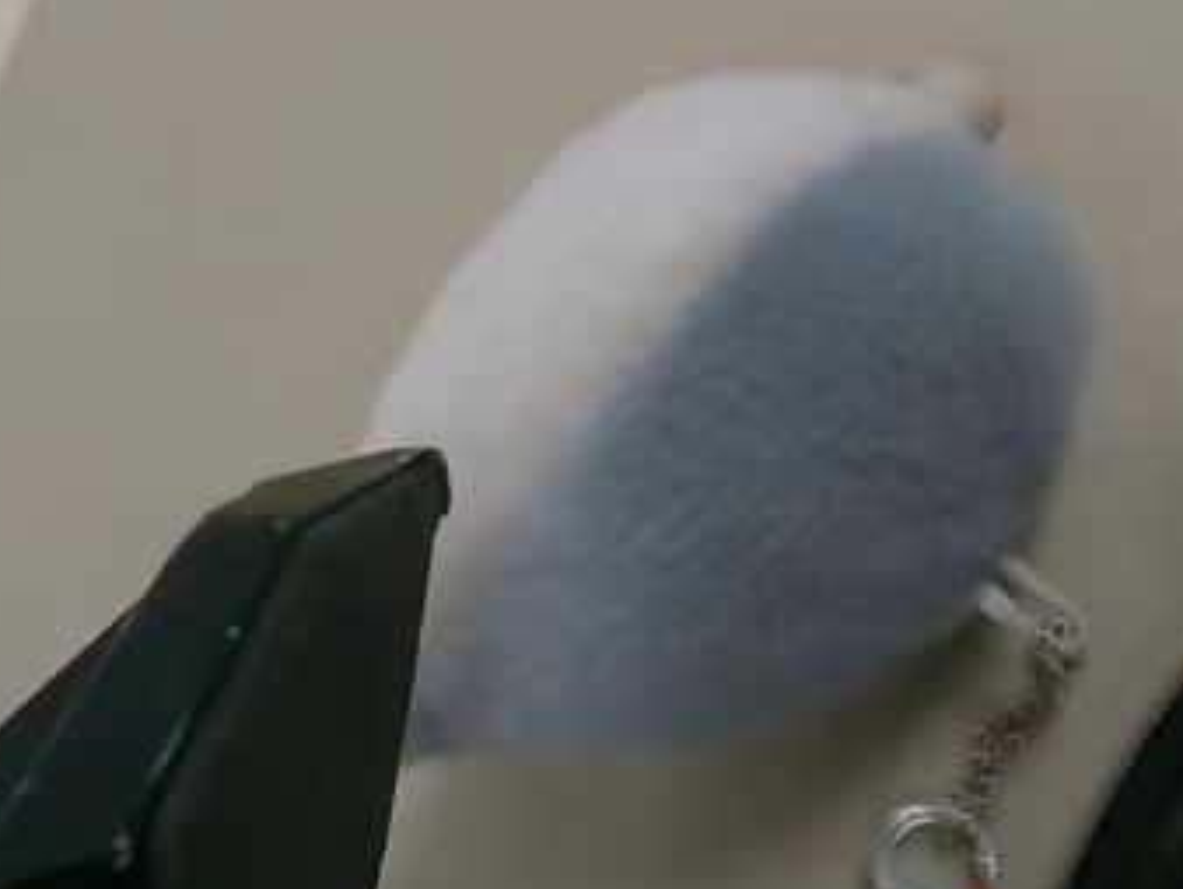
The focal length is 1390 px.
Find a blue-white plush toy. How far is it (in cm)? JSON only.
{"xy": [740, 390], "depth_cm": 12.3}
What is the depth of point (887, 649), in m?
0.140
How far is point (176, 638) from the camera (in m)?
0.069
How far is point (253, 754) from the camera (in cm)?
6.7
